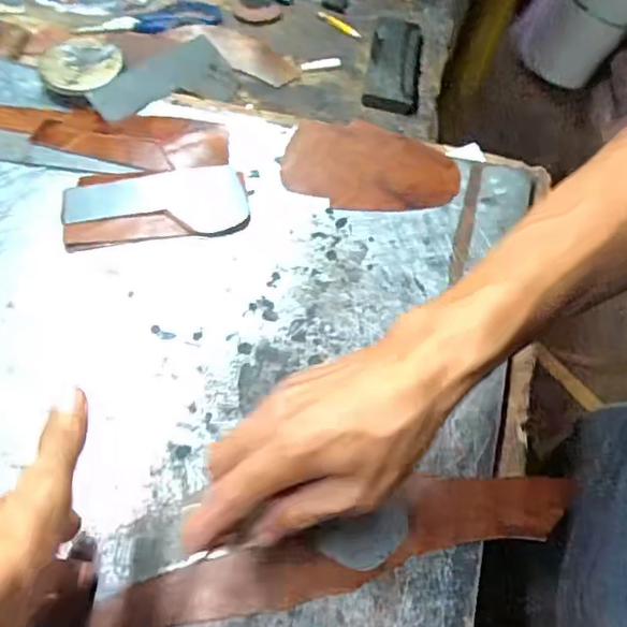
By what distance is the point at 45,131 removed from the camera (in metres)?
0.551

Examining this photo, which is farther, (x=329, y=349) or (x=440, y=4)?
(x=440, y=4)

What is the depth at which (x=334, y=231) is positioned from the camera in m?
0.512

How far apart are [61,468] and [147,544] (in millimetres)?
123

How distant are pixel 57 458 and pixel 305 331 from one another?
222 mm

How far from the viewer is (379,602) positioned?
36.6 centimetres

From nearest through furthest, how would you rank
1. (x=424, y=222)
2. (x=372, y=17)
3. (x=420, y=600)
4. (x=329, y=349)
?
(x=420, y=600), (x=329, y=349), (x=424, y=222), (x=372, y=17)

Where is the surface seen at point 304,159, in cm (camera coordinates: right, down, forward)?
(-0.8, -13.5, 54.8)

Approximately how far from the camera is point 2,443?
403mm

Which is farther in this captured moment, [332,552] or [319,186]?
[319,186]

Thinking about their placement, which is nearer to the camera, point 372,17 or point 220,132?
point 220,132

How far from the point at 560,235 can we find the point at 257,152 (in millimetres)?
308

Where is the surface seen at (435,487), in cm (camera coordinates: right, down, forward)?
(7.8, 11.2, 40.1)

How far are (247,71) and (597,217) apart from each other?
0.443 meters

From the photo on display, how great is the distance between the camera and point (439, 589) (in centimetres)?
37.1

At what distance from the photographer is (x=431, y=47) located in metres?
0.706

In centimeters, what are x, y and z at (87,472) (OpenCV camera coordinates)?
(-14.4, 10.1, 39.7)

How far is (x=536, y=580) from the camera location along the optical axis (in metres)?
0.451

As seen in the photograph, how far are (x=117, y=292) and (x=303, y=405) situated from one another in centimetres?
22.9

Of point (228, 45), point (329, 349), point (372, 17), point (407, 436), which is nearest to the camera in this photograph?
point (407, 436)

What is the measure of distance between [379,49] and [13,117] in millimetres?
373

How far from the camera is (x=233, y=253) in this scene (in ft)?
1.632

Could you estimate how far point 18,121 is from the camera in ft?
1.839
